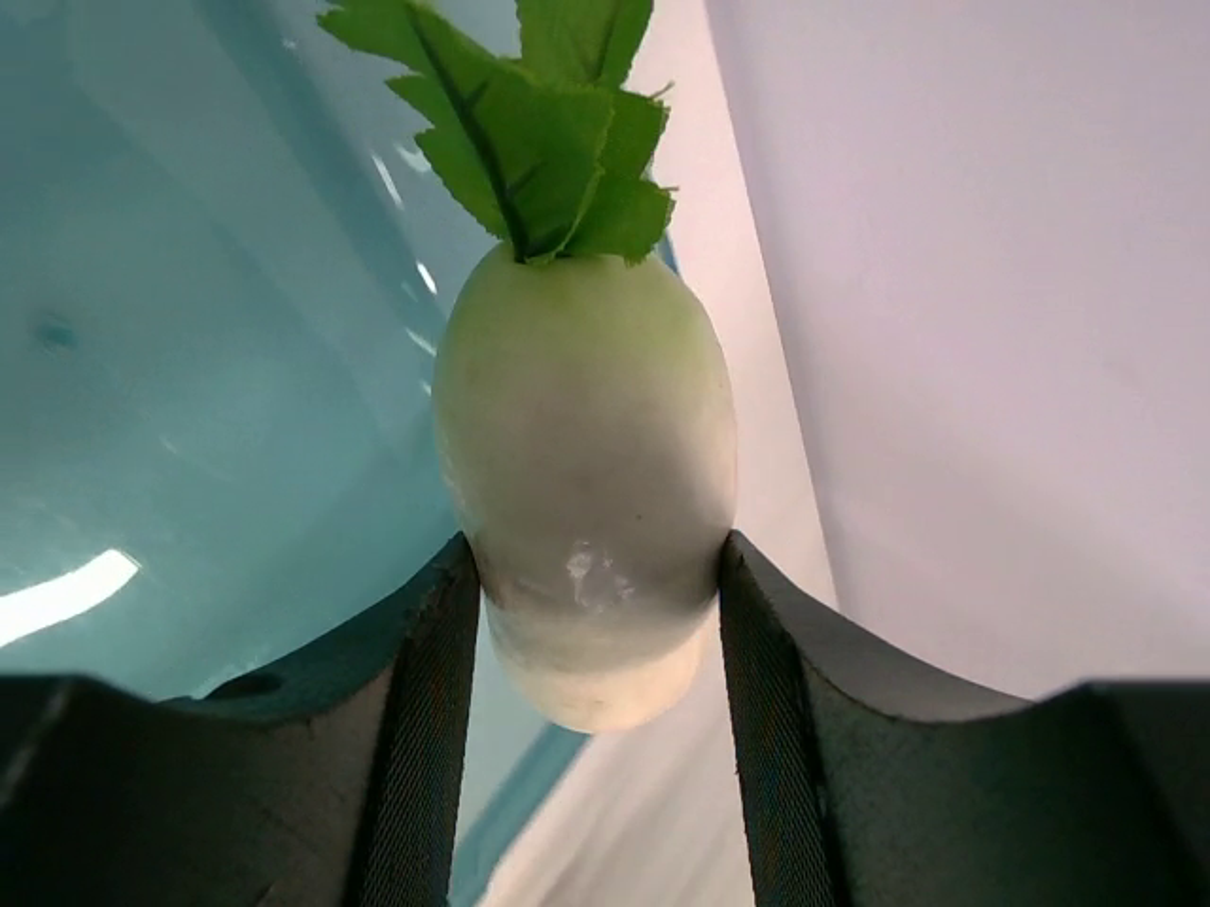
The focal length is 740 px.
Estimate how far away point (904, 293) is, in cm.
37.3
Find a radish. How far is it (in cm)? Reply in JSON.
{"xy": [581, 386], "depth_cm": 11.7}
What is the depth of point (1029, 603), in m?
0.51
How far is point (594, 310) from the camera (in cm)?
11.7
